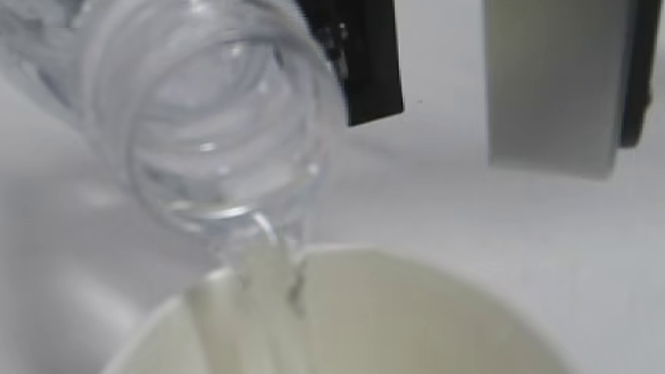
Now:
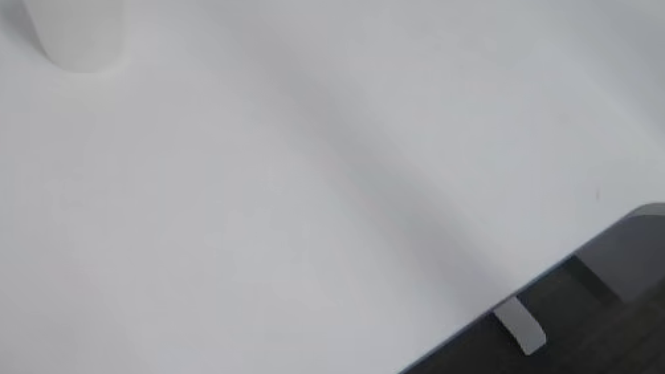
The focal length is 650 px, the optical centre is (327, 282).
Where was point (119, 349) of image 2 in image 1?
out of view
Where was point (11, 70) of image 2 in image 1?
out of view
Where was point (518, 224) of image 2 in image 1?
out of view
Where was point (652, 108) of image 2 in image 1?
out of view
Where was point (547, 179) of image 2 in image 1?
out of view
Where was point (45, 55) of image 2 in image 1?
out of view
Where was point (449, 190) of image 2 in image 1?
out of view
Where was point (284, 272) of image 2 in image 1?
out of view
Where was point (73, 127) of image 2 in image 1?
out of view
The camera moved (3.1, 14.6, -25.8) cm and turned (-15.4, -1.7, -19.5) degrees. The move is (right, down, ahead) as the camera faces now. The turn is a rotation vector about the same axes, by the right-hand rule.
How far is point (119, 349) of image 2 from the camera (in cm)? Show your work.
Same point in image 1: out of view, so can't triangulate
Depth by eye ≈ 34.9 cm
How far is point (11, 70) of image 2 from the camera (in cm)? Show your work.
Same point in image 1: out of view, so can't triangulate
Depth by eye ≈ 42.4 cm
